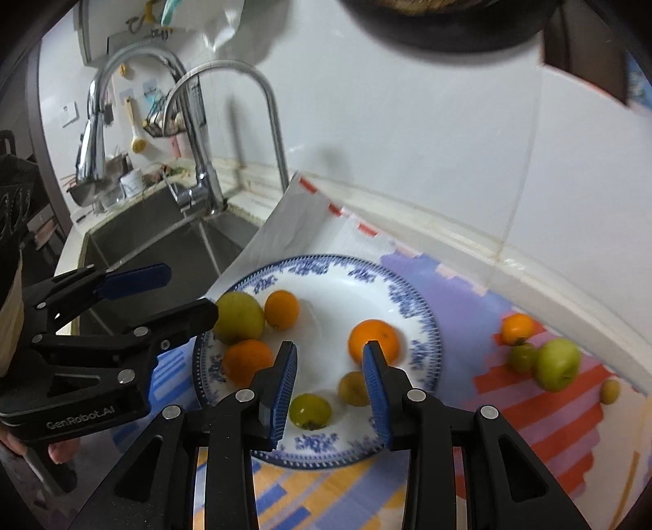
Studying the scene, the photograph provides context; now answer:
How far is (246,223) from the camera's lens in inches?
16.62

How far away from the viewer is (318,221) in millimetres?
299

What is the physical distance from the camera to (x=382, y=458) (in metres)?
0.14

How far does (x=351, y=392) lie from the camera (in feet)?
0.55

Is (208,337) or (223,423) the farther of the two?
(208,337)

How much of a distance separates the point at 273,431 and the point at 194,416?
0.094 ft

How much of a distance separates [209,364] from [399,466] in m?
0.18

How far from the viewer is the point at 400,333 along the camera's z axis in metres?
0.21

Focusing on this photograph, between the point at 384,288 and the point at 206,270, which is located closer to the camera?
the point at 384,288

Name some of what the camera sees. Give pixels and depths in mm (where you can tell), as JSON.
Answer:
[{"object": "small green tomato", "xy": [309, 410], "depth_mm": 152}, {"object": "large green fruit", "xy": [237, 318], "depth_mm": 193}, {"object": "small yellow fruit", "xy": [353, 388], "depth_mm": 167}, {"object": "green apple", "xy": [558, 364]}, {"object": "blue-patterned white plate", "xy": [326, 263], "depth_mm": 282}]

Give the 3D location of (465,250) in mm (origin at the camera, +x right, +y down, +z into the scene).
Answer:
(144, -32, 238)

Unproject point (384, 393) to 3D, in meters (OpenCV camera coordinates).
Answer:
(0.019, 0.040, 0.082)

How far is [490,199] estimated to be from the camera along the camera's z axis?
0.653ft

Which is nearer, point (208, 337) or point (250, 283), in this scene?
point (208, 337)

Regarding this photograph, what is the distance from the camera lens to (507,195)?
18.3cm

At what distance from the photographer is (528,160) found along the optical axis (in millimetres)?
148

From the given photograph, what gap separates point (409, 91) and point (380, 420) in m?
0.27

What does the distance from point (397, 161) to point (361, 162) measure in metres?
0.05
